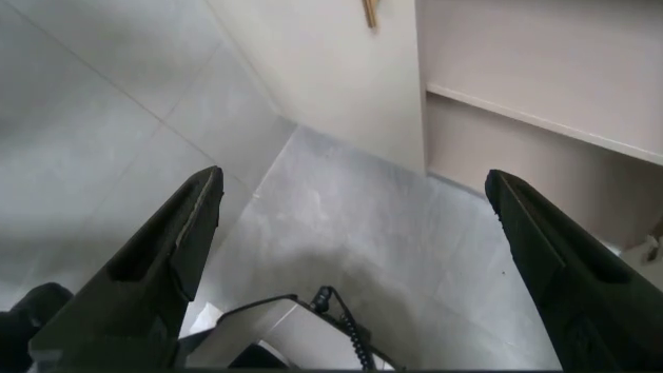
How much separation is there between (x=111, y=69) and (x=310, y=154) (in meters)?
0.57

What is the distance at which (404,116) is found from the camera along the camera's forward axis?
1.723 feet

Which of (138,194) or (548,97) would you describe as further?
(138,194)

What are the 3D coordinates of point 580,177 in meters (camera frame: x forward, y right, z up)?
(0.688, 0.499, 0.018)

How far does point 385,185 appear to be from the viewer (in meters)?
0.94

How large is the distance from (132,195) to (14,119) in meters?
0.24

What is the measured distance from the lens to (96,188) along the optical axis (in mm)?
634

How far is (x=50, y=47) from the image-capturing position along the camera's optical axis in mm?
485

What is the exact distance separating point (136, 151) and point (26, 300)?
0.29 m

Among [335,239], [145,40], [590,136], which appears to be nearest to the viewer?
[590,136]

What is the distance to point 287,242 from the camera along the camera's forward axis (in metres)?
0.96

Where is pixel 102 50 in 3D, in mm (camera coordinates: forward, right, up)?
(539, -358, 214)

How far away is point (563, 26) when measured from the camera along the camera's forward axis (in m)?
0.52

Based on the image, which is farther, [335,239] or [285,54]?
[335,239]

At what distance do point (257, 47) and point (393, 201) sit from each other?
517mm

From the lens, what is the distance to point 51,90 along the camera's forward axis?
0.51 metres

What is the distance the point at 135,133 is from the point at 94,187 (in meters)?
0.12

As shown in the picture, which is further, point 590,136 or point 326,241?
point 326,241

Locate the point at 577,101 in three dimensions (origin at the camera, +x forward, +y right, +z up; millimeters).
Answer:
(469, 336, 116)

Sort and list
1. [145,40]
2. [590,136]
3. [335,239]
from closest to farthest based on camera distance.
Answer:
[590,136], [145,40], [335,239]

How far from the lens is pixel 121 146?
641 millimetres

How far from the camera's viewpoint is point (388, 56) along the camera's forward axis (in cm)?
41.5

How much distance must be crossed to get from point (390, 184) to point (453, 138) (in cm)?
21.5
